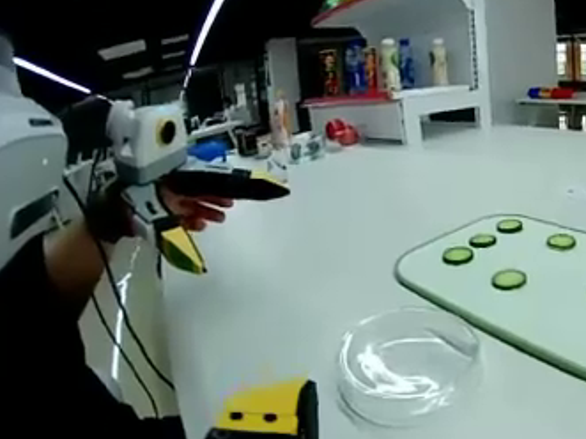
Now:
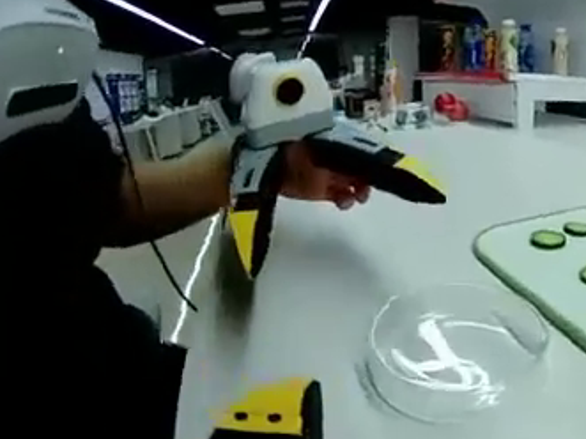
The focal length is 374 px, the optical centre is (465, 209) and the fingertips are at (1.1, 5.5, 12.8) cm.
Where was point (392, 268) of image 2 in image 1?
[321, 304]
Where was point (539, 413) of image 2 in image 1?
[485, 402]
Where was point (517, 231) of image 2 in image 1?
[430, 251]
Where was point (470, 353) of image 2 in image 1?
[418, 365]
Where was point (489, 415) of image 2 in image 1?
[443, 414]
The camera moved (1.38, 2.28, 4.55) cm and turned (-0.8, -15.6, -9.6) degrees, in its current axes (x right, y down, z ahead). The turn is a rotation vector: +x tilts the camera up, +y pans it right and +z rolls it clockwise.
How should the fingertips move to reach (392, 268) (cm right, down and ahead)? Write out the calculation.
Same point in image 1: (321, 304)
Lens distortion: too large to triangulate
Estimated depth ~ 31.4 cm
Right of the camera ~ -6.3 cm
Down from the camera ~ 5.0 cm
Offset = (right, down, depth) - fingertips = (-6.3, 5.0, 31.4) - (1.1, 5.5, 12.8) = (-7.4, -0.5, 18.6) cm
If I closed now, would that point be between the fingertips? no
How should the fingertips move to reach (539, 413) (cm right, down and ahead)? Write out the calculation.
Same point in image 1: (485, 402)
Lens distortion: too large to triangulate
Estimated depth ~ 16.8 cm
Right of the camera ~ 3.7 cm
Down from the camera ~ 10.4 cm
Offset = (right, down, depth) - fingertips = (3.7, 10.4, 16.8) - (1.1, 5.5, 12.8) = (2.6, 4.9, 4.0) cm
If I closed now, would that point be between the fingertips? no
